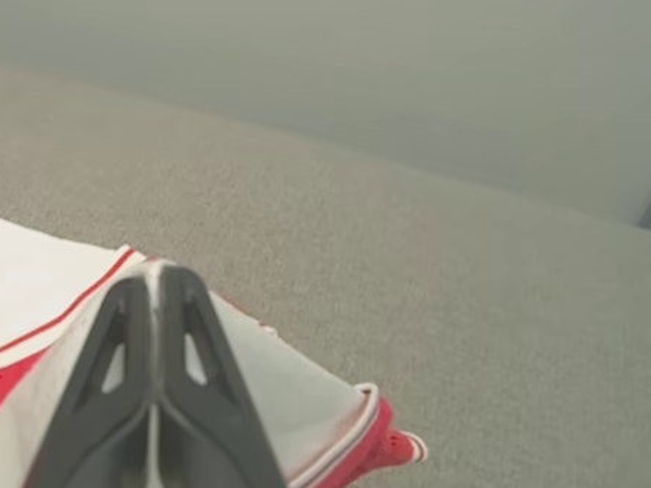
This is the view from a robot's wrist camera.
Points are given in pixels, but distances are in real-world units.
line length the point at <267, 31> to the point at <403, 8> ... 5.4 in
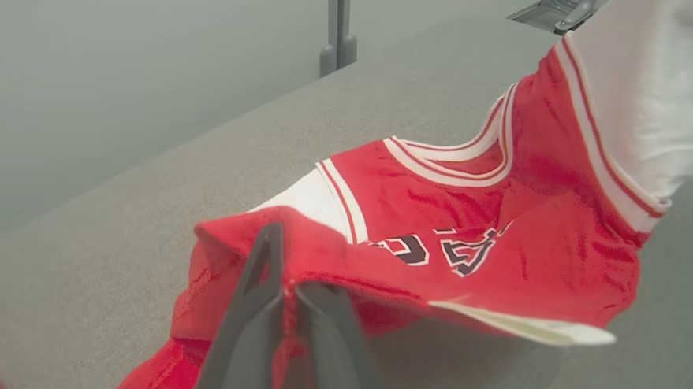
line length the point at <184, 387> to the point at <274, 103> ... 14.4 in
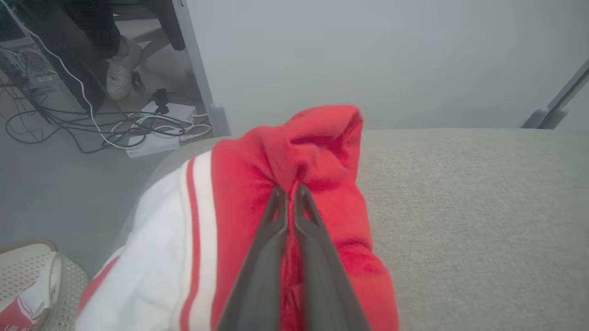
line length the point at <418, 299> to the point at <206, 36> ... 22.1 in
